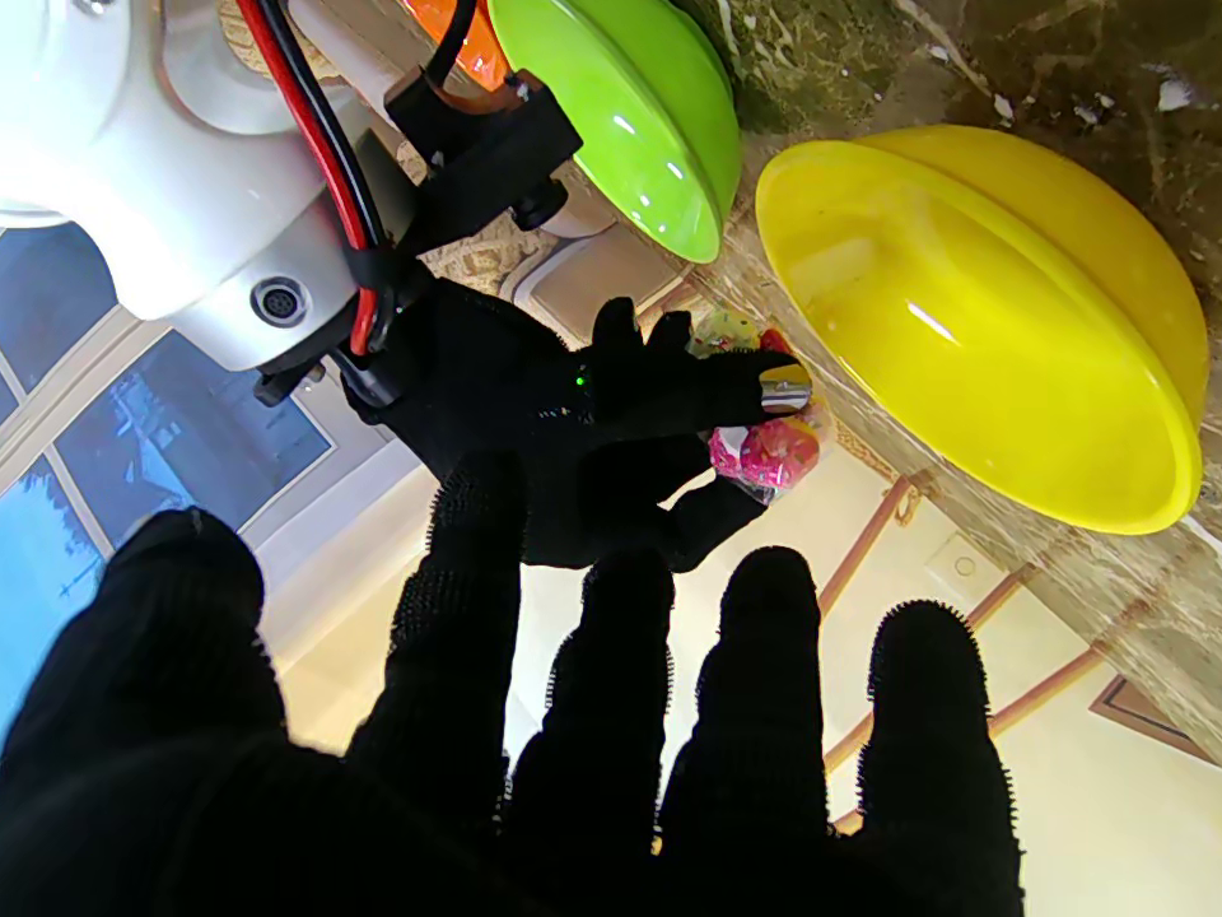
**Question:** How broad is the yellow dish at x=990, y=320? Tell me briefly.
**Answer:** Roughly 12.1 cm.

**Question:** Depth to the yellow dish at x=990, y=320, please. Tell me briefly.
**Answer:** About 23.0 cm from the camera.

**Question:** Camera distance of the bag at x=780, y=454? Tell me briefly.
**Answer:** The depth is 20.0 cm.

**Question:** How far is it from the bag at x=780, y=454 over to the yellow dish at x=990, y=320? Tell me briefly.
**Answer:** Close to 9.7 cm.

